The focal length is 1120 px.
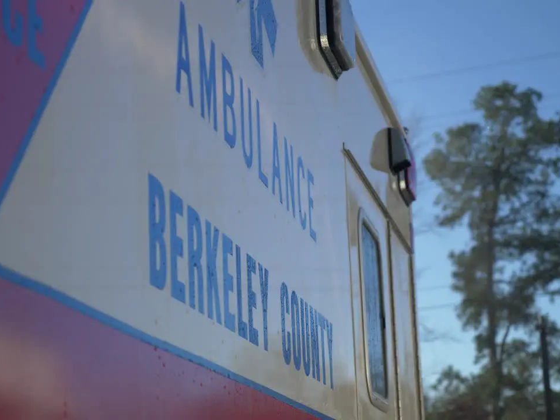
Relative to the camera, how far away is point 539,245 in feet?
92.8

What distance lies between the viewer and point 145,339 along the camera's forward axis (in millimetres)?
1338

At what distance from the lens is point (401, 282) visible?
3869mm

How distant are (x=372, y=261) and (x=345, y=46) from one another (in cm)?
76

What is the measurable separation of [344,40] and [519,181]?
26741mm

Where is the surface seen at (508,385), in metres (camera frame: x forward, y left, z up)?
(28.00, -5.75, -4.42)

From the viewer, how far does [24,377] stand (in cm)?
103

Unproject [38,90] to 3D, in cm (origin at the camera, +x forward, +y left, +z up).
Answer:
(111, 24, 12)

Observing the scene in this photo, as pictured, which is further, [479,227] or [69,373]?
[479,227]

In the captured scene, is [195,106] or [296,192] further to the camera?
[296,192]

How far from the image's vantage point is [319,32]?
103 inches

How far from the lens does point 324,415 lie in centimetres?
239

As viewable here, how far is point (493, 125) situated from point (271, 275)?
28080 mm

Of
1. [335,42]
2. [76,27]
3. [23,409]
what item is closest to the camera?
[23,409]

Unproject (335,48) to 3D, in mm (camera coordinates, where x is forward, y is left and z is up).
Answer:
(2718, -134, 393)

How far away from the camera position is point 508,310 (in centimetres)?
2759

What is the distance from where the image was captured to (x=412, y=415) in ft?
12.7

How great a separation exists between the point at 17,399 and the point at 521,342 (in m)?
27.7

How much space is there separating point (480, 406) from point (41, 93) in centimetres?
2801

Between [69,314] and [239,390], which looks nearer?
[69,314]

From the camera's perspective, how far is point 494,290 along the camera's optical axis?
27.5 meters

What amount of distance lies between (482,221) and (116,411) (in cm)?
2755

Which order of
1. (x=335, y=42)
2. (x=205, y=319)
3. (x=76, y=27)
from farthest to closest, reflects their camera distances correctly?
(x=335, y=42) → (x=205, y=319) → (x=76, y=27)
